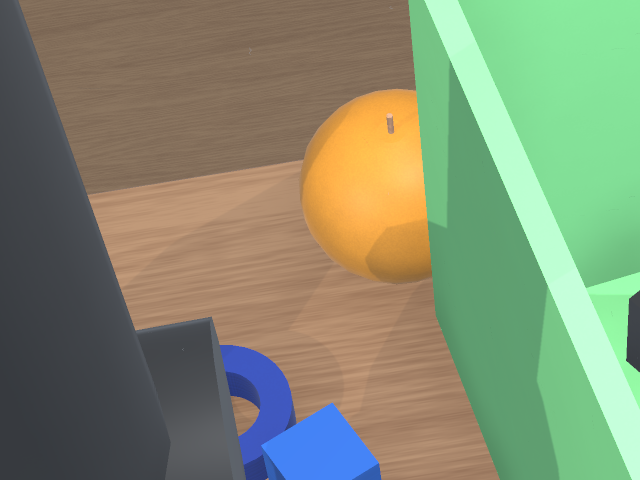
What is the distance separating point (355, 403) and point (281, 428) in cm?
4.0

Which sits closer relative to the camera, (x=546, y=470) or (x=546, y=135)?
(x=546, y=470)

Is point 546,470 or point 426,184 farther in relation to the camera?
point 426,184

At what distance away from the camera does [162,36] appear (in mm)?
2093

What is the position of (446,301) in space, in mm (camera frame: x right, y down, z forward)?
(50, 24, 859)

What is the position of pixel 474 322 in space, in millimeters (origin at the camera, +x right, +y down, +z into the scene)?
(57, 30, 803)

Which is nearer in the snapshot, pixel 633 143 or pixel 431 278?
pixel 633 143

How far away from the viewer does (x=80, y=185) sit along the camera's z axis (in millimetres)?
487

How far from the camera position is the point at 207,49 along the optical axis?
207.9 centimetres

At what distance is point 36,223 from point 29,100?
0.03 metres

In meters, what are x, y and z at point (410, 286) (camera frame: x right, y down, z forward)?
(0.038, 0.019, 0.911)

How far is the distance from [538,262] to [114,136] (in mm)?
1408

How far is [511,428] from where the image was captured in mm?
789

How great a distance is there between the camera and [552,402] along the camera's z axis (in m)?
0.69

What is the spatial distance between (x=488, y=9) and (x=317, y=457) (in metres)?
0.19

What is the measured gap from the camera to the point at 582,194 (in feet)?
2.77

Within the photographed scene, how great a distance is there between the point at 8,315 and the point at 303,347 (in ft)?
1.46

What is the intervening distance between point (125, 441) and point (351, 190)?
31.3 cm

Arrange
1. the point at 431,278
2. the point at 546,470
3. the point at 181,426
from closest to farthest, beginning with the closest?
the point at 181,426, the point at 546,470, the point at 431,278

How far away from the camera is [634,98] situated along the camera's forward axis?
0.81 m

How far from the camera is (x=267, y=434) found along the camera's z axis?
854 mm

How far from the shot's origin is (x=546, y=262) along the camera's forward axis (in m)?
0.65

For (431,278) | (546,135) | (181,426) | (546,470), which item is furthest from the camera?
(431,278)
